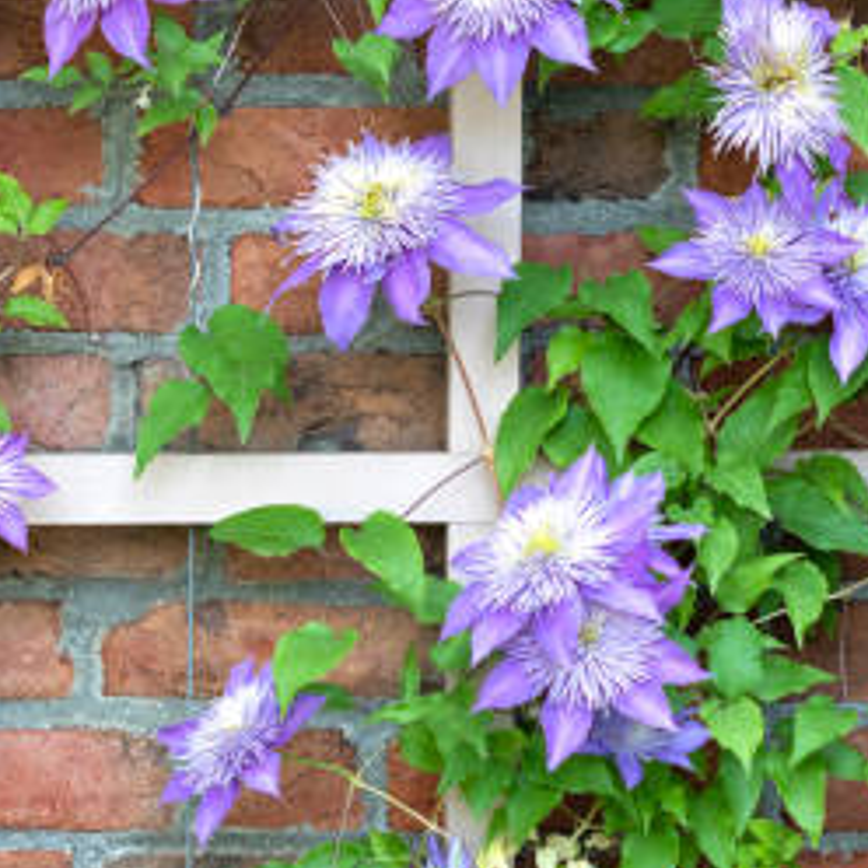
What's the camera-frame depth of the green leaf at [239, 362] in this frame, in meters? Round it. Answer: 1.7
